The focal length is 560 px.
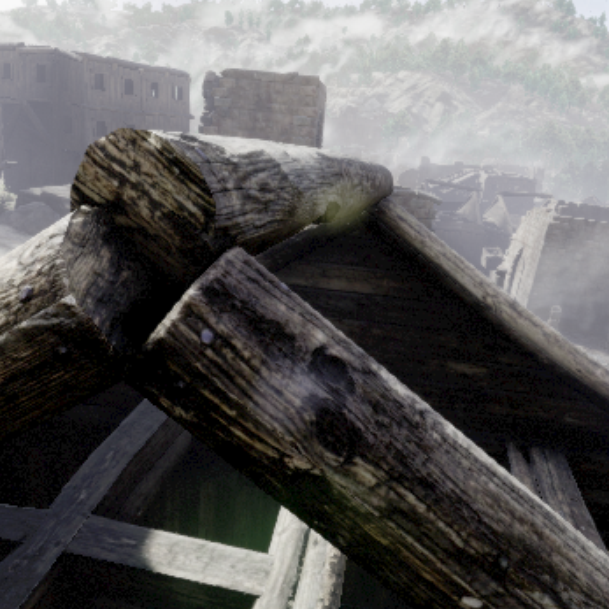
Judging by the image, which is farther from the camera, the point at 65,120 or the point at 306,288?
the point at 65,120

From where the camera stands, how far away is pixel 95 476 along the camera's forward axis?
512 centimetres

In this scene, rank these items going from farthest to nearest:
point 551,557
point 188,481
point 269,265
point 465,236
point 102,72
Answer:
point 465,236 → point 102,72 → point 188,481 → point 269,265 → point 551,557

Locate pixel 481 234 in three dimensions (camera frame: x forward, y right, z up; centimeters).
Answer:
(4849, 1555, 621)

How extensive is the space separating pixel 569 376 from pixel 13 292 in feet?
18.9

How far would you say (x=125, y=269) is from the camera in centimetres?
147

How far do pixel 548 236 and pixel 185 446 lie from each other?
3031 centimetres

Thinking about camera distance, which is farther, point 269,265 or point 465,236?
point 465,236

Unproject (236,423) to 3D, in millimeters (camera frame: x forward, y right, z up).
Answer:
(1330, -158, -277)

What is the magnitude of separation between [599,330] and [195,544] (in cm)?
3520

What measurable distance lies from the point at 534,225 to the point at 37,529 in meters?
35.0

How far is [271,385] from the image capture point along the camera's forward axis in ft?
4.24

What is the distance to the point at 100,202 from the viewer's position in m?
1.53

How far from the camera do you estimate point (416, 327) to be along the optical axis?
6167 millimetres

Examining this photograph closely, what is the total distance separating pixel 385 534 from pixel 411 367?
505cm

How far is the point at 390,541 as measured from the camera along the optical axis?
1350 mm

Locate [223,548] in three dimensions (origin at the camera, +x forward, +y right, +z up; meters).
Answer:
(4.48, -0.62, -1.90)

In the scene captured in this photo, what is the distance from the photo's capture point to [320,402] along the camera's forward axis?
1.30 meters

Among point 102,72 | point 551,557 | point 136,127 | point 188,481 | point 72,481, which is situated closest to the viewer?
point 551,557

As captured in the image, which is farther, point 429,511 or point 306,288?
point 306,288

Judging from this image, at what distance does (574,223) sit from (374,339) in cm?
3033

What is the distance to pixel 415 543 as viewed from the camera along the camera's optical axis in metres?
1.33

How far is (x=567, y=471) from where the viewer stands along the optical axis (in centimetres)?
568
